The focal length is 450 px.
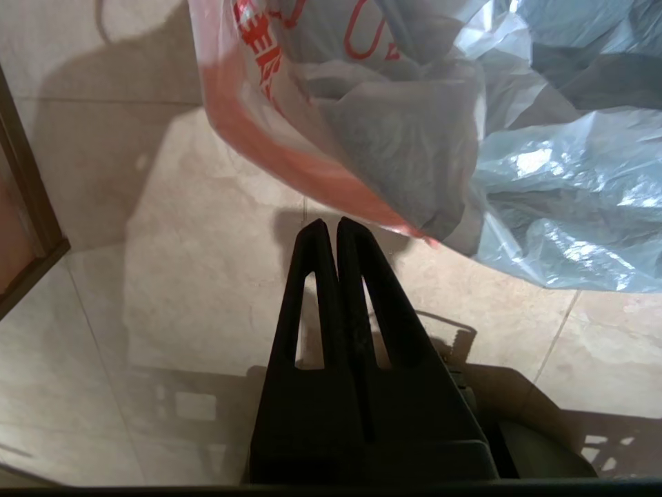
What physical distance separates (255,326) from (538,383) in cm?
37.3

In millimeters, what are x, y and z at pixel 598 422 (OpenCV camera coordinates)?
(357, 235, 624)

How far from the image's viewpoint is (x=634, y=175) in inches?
6.86

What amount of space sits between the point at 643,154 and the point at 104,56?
434mm

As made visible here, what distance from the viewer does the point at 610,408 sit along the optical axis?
60.7 centimetres

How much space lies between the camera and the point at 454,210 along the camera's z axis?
0.160 meters

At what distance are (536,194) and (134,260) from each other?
1.615 ft

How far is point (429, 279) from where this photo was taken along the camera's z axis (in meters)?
0.516

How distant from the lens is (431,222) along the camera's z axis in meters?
0.163

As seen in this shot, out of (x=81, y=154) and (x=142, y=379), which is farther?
(x=142, y=379)

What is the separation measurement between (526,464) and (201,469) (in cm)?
55.8

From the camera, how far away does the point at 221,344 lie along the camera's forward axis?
0.609 metres

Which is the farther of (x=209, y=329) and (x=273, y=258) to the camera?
(x=209, y=329)

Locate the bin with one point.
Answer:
(396, 145)

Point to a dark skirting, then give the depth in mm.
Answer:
(10, 159), 440 mm

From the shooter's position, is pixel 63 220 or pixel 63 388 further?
pixel 63 388

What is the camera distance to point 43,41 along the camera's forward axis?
404 mm

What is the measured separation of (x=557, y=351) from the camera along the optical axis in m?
0.560

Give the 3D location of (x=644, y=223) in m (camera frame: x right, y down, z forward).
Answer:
(0.113, -0.009, 0.172)
